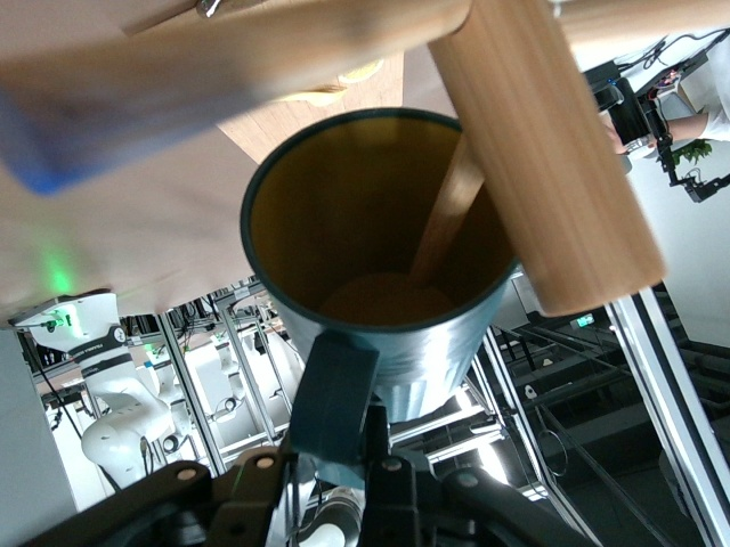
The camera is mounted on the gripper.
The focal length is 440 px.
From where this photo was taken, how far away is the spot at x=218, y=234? 101.3 centimetres
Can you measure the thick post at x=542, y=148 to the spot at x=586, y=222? 1.6 centimetres
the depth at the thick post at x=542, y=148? 8.2 centimetres
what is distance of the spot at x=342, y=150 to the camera 15.0 centimetres
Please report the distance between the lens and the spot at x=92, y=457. 95.7 centimetres
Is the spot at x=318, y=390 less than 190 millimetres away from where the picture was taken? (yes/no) yes
